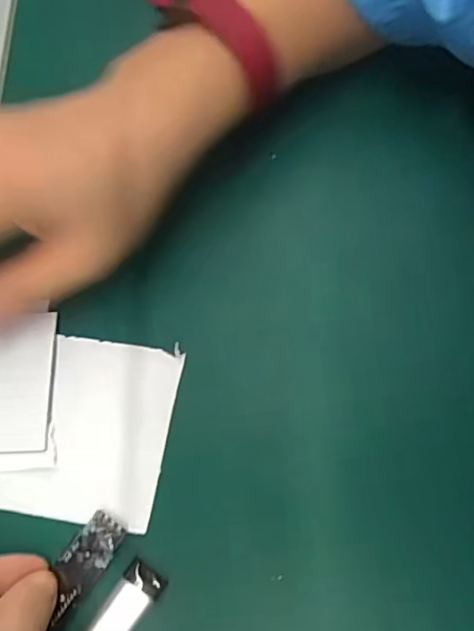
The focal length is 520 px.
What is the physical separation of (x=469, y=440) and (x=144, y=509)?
6.80 inches

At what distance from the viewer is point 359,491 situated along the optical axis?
272 mm

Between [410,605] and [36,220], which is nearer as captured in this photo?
[36,220]

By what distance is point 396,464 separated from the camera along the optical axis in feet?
0.90

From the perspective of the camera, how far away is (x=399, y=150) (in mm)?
283

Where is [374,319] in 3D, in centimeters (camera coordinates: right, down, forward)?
(7.5, 0.7, 28.5)

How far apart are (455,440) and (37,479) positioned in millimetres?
209

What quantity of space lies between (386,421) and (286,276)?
97 millimetres

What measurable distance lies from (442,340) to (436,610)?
13.7cm

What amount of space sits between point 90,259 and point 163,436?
3.14 inches

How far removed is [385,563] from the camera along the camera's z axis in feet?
0.82

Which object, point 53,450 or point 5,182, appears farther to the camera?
point 53,450

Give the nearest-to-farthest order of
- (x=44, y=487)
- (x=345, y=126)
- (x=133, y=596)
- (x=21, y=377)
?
(x=133, y=596) → (x=44, y=487) → (x=21, y=377) → (x=345, y=126)

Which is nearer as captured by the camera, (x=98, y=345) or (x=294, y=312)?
(x=98, y=345)

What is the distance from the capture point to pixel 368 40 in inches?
10.64

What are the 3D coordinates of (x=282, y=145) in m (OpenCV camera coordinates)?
(0.024, -0.079, 0.281)

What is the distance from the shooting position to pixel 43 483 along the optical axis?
0.21m

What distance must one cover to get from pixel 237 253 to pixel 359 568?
0.18 metres

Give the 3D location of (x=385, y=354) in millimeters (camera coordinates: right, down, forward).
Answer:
(82, 27, 285)

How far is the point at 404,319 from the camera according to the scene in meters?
0.28

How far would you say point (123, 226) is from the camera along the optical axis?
219 mm

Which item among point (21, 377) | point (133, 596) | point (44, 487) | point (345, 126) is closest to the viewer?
point (133, 596)

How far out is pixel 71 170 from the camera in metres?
0.20
